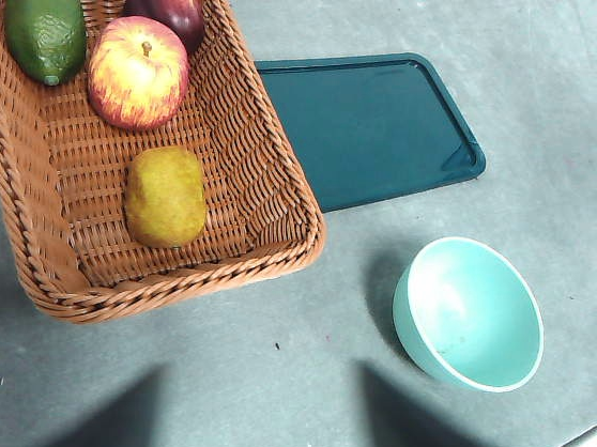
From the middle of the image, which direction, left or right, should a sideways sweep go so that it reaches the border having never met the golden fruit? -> right
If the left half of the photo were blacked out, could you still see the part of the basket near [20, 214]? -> no
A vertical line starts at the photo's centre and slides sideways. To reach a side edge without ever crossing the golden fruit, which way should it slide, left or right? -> right
